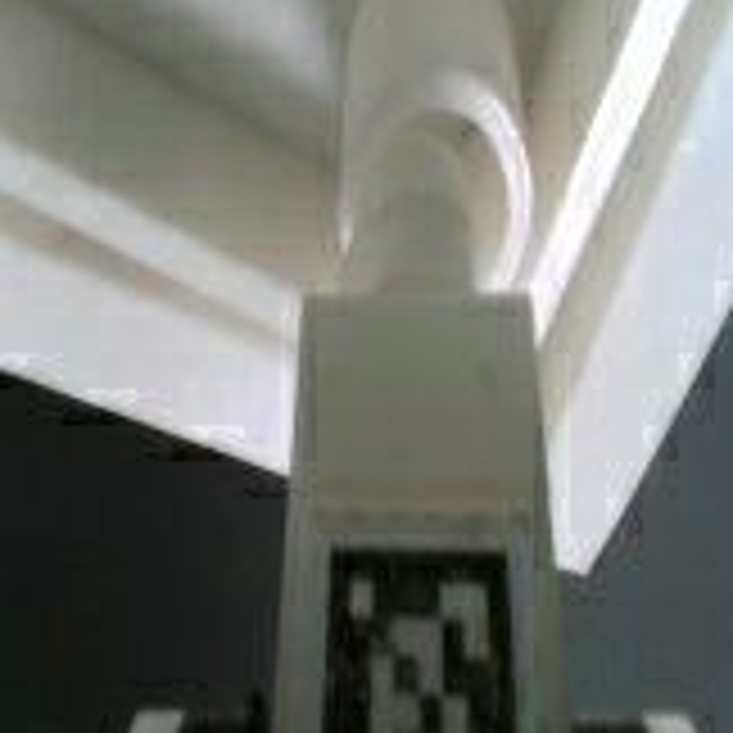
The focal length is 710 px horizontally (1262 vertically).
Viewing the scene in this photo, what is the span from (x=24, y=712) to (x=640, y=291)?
227 millimetres

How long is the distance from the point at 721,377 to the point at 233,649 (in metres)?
0.15

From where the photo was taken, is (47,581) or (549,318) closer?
(549,318)

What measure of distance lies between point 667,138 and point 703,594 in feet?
0.40

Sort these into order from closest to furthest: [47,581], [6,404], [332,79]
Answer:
[332,79]
[6,404]
[47,581]

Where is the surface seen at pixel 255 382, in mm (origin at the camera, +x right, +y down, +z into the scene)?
(-22, 2, 142)

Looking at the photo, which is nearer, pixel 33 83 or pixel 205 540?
pixel 33 83

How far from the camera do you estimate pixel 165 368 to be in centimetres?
14.2

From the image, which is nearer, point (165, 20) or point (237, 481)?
point (165, 20)

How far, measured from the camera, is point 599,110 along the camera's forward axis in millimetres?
121

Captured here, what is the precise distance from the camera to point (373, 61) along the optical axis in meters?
0.12

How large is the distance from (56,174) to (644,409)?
113 mm

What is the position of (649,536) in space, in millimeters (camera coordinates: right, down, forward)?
(80, 27, 202)

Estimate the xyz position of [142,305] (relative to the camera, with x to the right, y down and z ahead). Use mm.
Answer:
(-42, -7, 135)

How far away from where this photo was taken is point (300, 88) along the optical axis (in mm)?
144

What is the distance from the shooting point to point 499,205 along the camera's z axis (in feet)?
0.41

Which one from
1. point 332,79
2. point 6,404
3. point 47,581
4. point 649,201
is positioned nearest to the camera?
point 649,201

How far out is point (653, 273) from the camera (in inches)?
5.01

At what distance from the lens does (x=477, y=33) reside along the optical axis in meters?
0.12

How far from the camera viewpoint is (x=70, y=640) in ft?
0.77

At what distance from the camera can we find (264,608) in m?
0.23

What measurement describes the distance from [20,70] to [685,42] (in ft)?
0.39

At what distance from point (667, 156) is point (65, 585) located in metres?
0.19
